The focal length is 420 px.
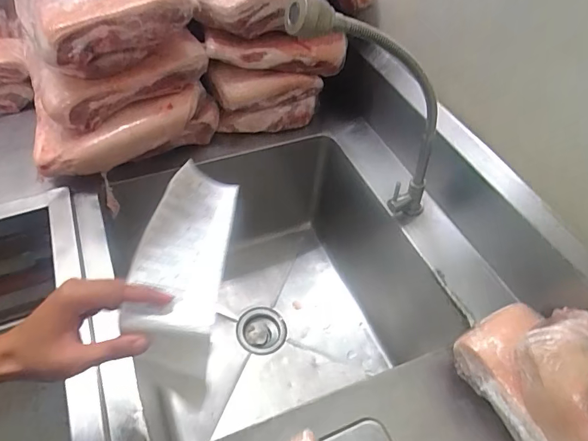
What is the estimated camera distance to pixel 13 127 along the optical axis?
901mm

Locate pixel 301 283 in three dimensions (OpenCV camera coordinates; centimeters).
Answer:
(1.7, 16.6, 109.6)

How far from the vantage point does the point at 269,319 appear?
102.5 cm

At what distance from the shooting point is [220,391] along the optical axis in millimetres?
889

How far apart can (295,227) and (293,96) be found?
40.5 centimetres

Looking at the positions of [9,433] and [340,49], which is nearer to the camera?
[340,49]

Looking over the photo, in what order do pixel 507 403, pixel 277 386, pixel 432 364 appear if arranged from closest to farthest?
pixel 507 403 → pixel 432 364 → pixel 277 386

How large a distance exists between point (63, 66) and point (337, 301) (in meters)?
0.79

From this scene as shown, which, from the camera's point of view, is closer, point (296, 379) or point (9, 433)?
point (296, 379)

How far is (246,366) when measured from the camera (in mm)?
940

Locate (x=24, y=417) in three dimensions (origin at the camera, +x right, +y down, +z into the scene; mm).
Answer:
(-899, 657, 1330)

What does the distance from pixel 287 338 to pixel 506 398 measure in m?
0.56

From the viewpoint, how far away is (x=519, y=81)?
0.64 metres

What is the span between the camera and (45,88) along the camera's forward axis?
0.73 metres

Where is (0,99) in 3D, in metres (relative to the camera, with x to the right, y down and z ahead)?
(-0.671, -0.277, 0.909)

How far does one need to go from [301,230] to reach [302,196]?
4.55 inches

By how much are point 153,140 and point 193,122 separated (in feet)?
0.38

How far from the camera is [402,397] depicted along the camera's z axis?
0.59 meters

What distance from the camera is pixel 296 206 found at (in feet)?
3.78

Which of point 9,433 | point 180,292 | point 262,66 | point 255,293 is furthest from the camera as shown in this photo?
point 9,433

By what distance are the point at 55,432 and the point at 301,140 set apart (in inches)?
48.80

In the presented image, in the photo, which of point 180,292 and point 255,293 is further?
point 255,293

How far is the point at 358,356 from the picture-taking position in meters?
0.97
